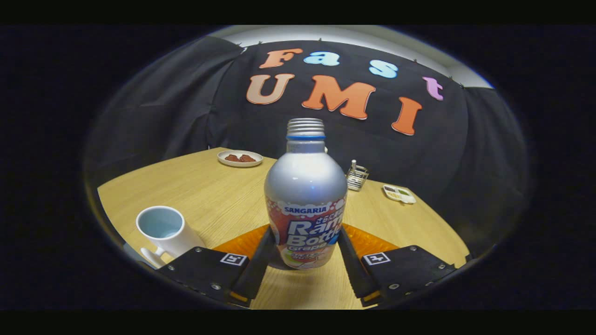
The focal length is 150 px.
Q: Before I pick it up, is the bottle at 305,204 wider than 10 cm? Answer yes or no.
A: no
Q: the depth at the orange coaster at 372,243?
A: 9.5 cm
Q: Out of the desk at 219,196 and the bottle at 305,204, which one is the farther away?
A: the desk
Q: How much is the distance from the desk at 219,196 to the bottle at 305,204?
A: 32.0 cm
